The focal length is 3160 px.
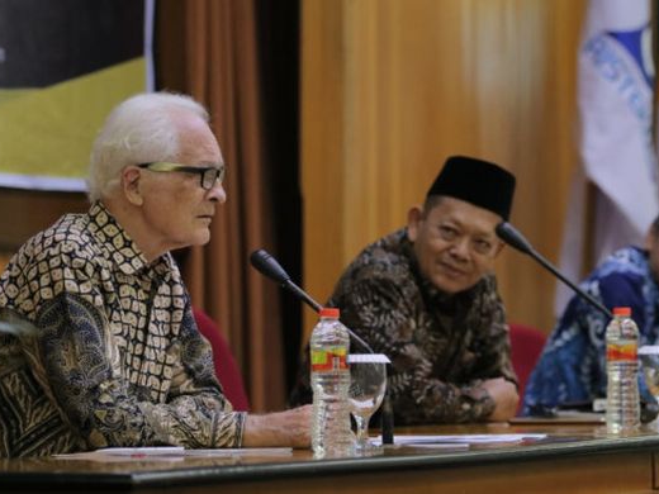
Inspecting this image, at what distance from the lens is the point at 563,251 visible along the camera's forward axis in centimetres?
1106

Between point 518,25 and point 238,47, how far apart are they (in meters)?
1.94

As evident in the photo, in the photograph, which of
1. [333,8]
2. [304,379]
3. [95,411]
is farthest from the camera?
[333,8]

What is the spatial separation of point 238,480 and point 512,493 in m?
1.08

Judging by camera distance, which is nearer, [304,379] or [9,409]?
[9,409]

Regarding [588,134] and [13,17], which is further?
[588,134]

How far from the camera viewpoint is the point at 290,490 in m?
4.10

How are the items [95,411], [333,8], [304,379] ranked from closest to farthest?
[95,411] → [304,379] → [333,8]

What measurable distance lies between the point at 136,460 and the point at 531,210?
674cm

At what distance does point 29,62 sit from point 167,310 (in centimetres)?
251

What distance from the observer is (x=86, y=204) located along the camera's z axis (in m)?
8.52

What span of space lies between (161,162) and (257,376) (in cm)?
336

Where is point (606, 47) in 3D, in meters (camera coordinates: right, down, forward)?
(0.96, -0.69, 10.98)

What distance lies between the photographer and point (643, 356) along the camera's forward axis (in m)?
6.95

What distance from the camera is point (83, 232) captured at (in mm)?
5602

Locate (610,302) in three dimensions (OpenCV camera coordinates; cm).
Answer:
(79, 16, 892)

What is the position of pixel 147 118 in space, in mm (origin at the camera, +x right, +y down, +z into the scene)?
(-335, -237, 5834)

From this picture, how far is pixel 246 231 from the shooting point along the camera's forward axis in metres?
9.18

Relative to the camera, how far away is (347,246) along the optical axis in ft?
30.3

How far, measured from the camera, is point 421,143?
389 inches

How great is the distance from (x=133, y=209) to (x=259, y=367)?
3.36m

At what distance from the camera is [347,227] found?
9256mm

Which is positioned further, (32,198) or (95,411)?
(32,198)
